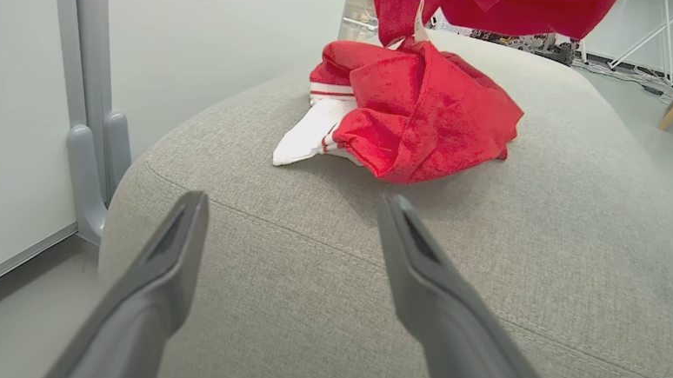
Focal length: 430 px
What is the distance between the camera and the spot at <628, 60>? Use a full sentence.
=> In camera coordinates, the spot at <628, 60> has a depth of 344.8 cm.
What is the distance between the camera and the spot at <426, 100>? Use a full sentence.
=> In camera coordinates, the spot at <426, 100> has a depth of 29.3 cm.
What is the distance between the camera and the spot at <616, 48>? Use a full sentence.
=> In camera coordinates, the spot at <616, 48> has a depth of 345.5 cm.
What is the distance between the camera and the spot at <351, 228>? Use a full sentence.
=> In camera coordinates, the spot at <351, 228> has a depth of 31.7 cm.
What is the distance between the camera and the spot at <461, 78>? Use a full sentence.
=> In camera coordinates, the spot at <461, 78> has a depth of 30.5 cm.
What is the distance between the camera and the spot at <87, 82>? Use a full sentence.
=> In camera coordinates, the spot at <87, 82> has a depth of 56.1 cm.
